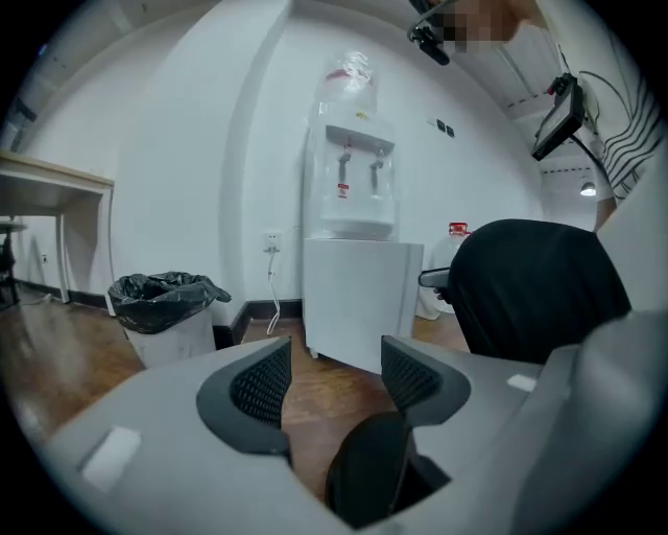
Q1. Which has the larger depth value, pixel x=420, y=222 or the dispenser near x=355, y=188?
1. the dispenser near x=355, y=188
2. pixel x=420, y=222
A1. 2

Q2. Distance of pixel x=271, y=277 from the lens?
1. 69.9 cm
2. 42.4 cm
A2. 1

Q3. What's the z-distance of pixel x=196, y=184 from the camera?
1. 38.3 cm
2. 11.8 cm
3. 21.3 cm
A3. 1

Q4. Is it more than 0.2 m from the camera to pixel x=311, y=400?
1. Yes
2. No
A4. 1

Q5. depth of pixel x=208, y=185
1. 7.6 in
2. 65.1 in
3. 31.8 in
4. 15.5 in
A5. 4

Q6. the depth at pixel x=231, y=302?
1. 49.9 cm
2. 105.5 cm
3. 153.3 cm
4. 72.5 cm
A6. 1

